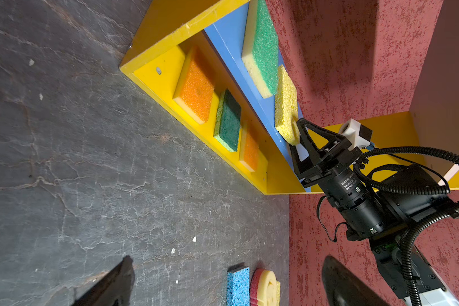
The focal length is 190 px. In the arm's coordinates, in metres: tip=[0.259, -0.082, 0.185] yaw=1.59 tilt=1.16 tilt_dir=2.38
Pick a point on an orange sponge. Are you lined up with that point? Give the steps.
Orange sponge: at (248, 144)
Going straight down, the gripper lands at: (69, 241)
Error right in the image ≈ 0.335 m
Error up in the image ≈ 0.179 m
Image right, in the arm's axes = (cos(yaw), sin(yaw)) = (cos(1.59), sin(1.59)) = (-0.019, 1.000)
Image up, in the arm's axes = (-sin(yaw), cos(yaw)) = (-1.000, -0.019)
Move = error right × image right + error up × image up = 0.335 × (-0.019, 1.000) + 0.179 × (-1.000, -0.019) = (-0.185, 0.332) m
Goal = tip + move = (0.259, -0.082) + (-0.185, 0.332) = (0.074, 0.250) m
Distance to move = √((-0.185)² + 0.332²) = 0.380 m
Lined up (within 0.02 m)? 0.380 ≥ 0.02, so no
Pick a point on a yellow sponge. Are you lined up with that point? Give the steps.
Yellow sponge: at (287, 96)
Going straight down, the gripper lands at: (69, 241)
Error right in the image ≈ 0.222 m
Error up in the image ≈ 0.207 m
Image right, in the arm's axes = (cos(yaw), sin(yaw)) = (cos(1.59), sin(1.59)) = (-0.019, 1.000)
Image up, in the arm's axes = (-sin(yaw), cos(yaw)) = (-1.000, -0.019)
Move = error right × image right + error up × image up = 0.222 × (-0.019, 1.000) + 0.207 × (-1.000, -0.019) = (-0.211, 0.218) m
Goal = tip + move = (0.259, -0.082) + (-0.211, 0.218) = (0.048, 0.136) m
Distance to move = √((-0.211)² + 0.218²) = 0.303 m
Lined up (within 0.02 m)? 0.303 ≥ 0.02, so no
